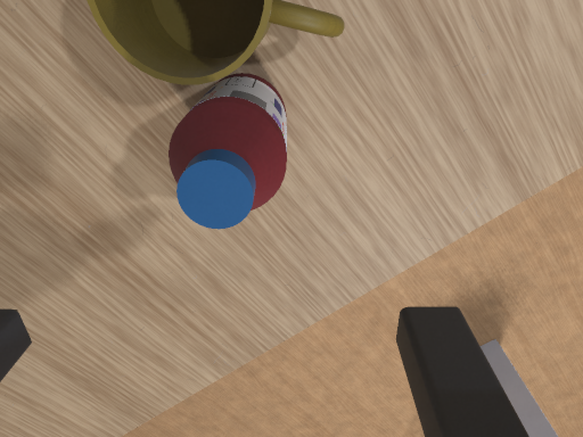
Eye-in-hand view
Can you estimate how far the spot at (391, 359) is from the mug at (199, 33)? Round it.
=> around 163 centimetres
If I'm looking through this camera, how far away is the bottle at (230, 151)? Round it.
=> around 16 centimetres
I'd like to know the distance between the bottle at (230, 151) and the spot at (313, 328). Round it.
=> around 146 centimetres
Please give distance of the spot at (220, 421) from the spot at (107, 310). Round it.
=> around 171 centimetres
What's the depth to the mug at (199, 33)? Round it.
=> around 24 centimetres
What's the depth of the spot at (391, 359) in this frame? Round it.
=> around 163 centimetres
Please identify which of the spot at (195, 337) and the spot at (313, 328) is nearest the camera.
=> the spot at (195, 337)
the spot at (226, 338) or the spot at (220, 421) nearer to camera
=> the spot at (226, 338)
